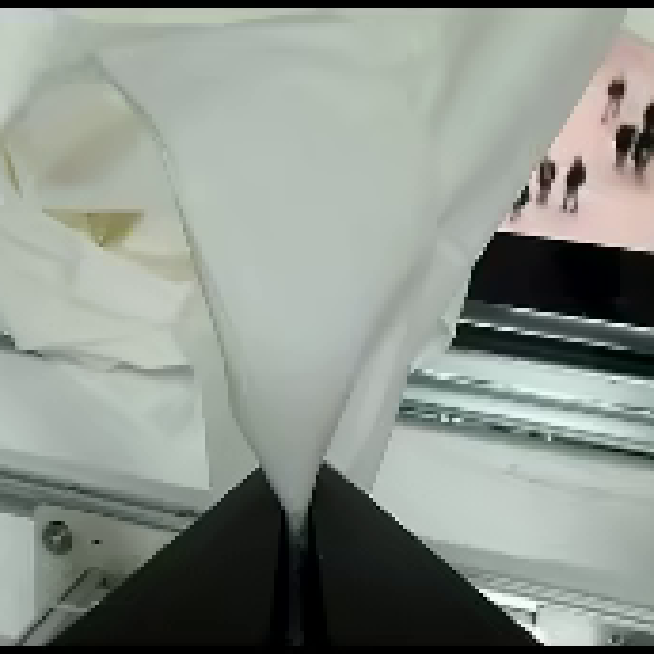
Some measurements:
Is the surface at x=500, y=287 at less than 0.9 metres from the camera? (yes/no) yes
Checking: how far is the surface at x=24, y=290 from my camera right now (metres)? Somewhere near 0.460 metres.
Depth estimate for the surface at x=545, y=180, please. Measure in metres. Estimated at 0.411 metres.
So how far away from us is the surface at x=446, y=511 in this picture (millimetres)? Roughly 462 millimetres.
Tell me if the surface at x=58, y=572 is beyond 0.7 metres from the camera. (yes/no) no
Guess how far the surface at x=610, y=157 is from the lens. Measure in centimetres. Depth: 40.2 centimetres.
